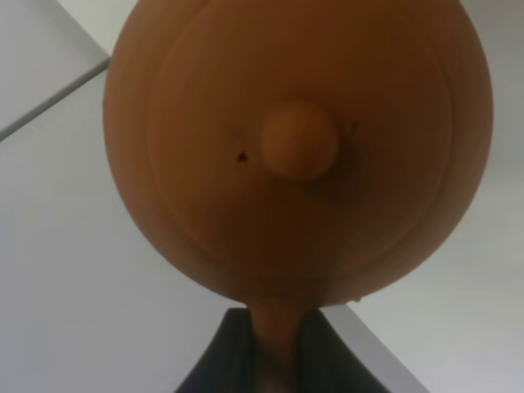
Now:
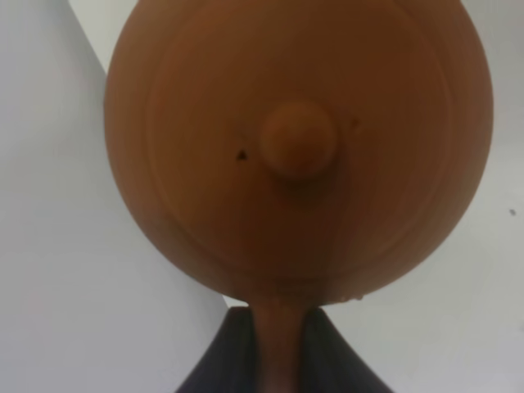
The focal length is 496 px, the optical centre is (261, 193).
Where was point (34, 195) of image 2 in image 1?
[201, 316]
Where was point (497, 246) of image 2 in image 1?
out of view
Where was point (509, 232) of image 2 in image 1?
out of view
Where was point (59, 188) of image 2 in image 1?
[221, 304]
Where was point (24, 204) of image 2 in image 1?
[194, 326]
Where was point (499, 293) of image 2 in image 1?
out of view
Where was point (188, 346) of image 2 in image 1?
out of view
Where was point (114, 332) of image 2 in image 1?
out of view
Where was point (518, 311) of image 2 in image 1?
out of view
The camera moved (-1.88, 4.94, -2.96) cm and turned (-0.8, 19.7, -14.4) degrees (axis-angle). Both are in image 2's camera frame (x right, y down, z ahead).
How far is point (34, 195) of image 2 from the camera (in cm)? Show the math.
In image 1: (201, 316)
Lens distortion: small
Corrected for the turn = (201, 316) rotated by (0.8, -19.7, 14.4) degrees = (-18, 279)
Shift in y = 279 - 195 = 84 px
Pixels from centre = 279 - 193 = 86 px
Depth = (focal length · move down - pixels from centre · move ahead) / shift = (496 · 4.94 - 86 · (-2.96)) / 84 = (2450.24 - (-254.56)) / 84 = 2704.8 / 84 = 32.2 cm
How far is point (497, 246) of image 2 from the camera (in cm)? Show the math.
In image 1: out of view, so can't triangulate
Depth ≈ 25.3 cm
